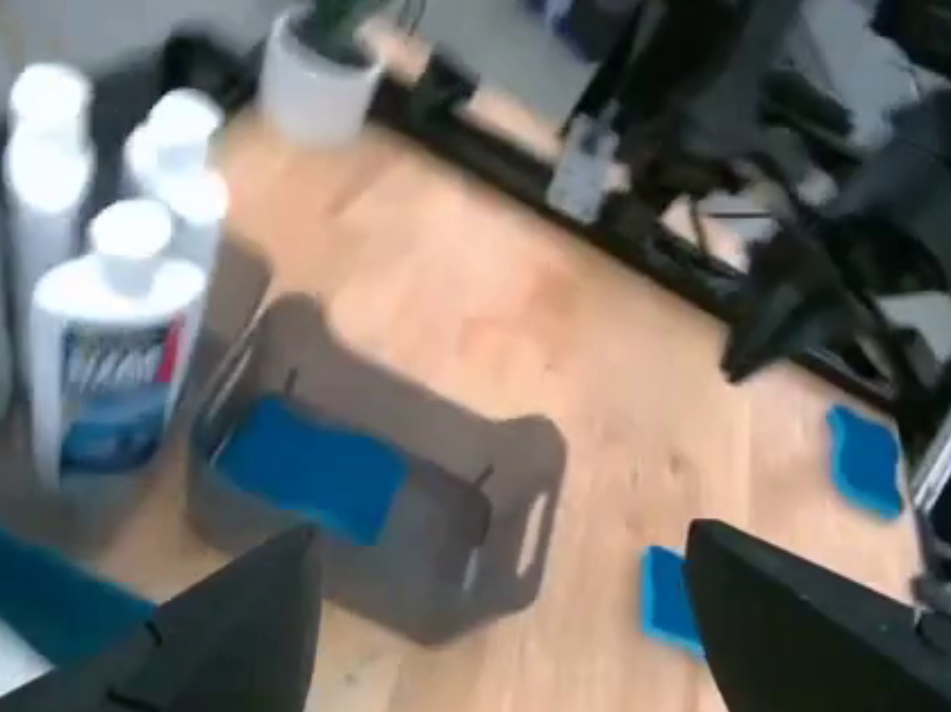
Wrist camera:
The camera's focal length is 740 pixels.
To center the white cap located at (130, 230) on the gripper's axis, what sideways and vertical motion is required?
Left by 124 mm and up by 27 mm.
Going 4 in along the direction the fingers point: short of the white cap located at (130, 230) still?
Yes.
